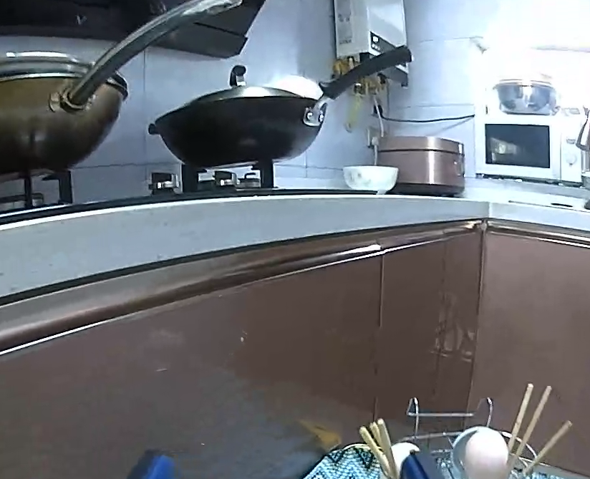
### Can you tell how far the spot at pixel (201, 442) is from the camera?
[A] 21.4 cm
[B] 37.2 cm
B

### Compare the depth of the spot at pixel (144, 65) and the spot at pixel (402, 421). Which is farther?
[A] the spot at pixel (402, 421)
[B] the spot at pixel (144, 65)
B

### For the log: distance between the spot at pixel (144, 65) and the spot at pixel (404, 86)?
[A] 492.0 cm
[B] 115.0 cm
[C] 237.8 cm
B

### For this photo, is the spot at pixel (3, 129) or the spot at pixel (404, 86) closer to the camera?
[A] the spot at pixel (3, 129)
[B] the spot at pixel (404, 86)
A

### Where along the depth axis is the spot at pixel (68, 394), counting from the camera?
[A] 46.8 cm
[B] 26.9 cm
[C] 15.4 cm
B

